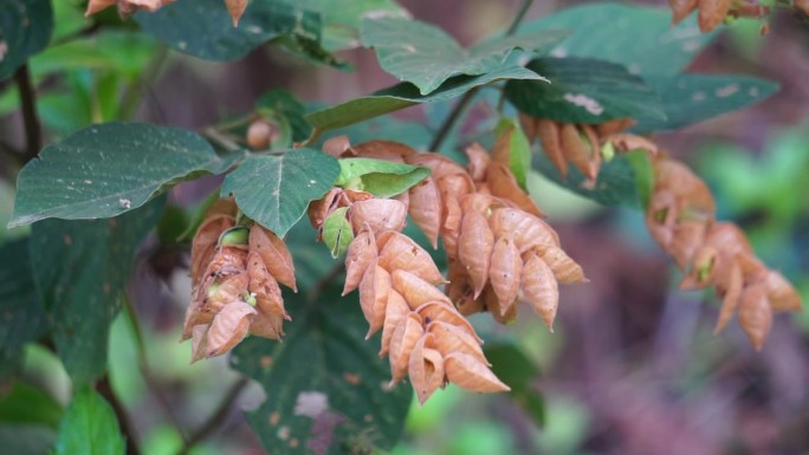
From the viewpoint of this photo, the green leaf at (x=408, y=97) is forty-two centimetres away.
